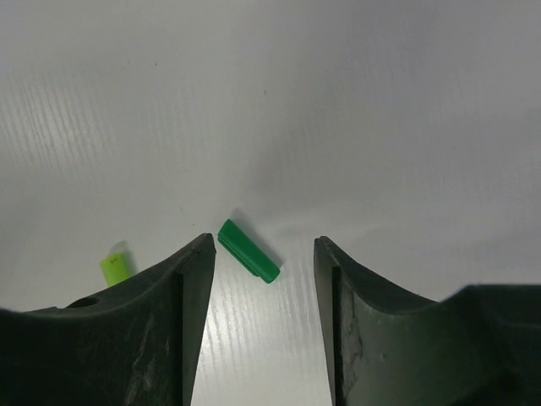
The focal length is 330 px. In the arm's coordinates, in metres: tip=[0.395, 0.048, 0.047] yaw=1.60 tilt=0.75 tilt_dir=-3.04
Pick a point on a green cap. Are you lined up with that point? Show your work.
Green cap: pixel (241, 247)
Spot straight below the gripper: (276, 221)
Offset right in the picture: about -0.018 m
Offset up in the picture: about -0.012 m
Picture right, in the arm's axes = (cos(yaw), sin(yaw)) = (cos(1.60), sin(1.60)) = (-0.029, 1.000)
Picture up, in the arm's axes = (-sin(yaw), cos(yaw)) = (-1.000, -0.029)
Move = offset right * picture right + offset up * picture up = -0.018 * (-0.029, 1.000) + (-0.012) * (-1.000, -0.029) = (0.013, -0.018) m
New position = tip + move = (0.395, 0.048) + (0.013, -0.018) = (0.408, 0.030) m
Length of the move = sqrt(0.013^2 + (-0.018)^2) = 0.022 m
Lined up (within 0.02 m)? 0.022 >= 0.02, so no
